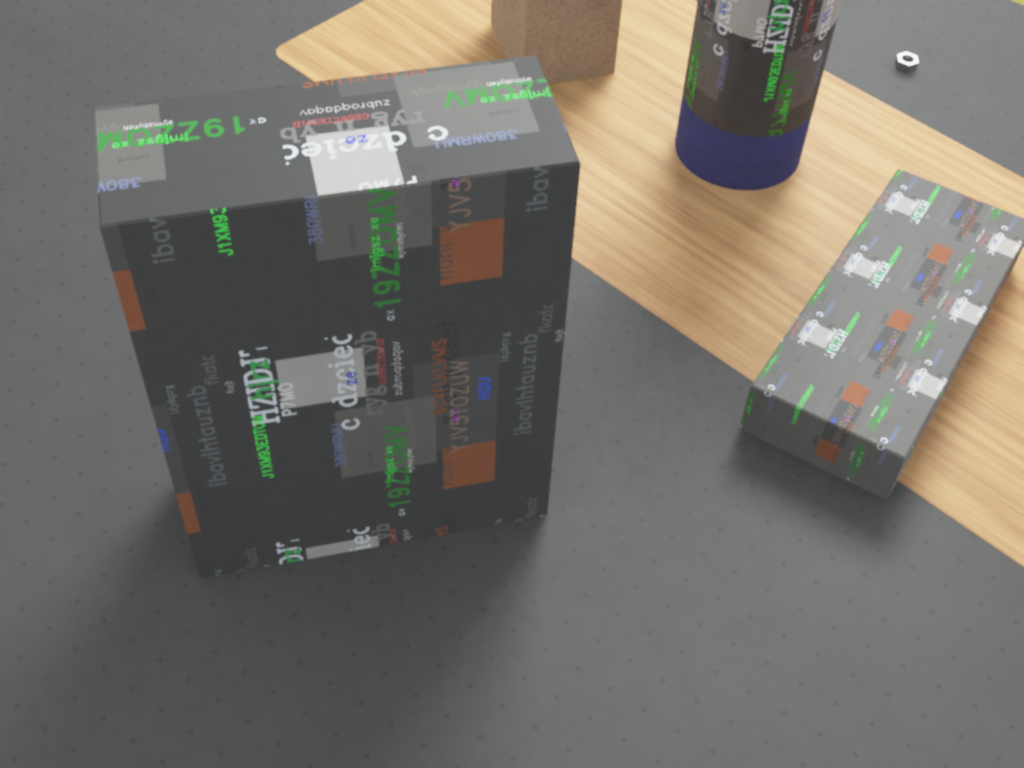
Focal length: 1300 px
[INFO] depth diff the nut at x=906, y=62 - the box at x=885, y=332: 19.1 cm
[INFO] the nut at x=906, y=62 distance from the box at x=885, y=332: 27.2 cm
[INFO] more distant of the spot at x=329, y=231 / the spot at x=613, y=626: the spot at x=613, y=626
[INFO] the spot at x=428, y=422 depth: 53.7 cm
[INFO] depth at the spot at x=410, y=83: 47.2 cm
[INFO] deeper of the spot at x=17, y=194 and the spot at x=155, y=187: the spot at x=17, y=194
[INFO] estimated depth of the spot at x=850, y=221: 75.1 cm
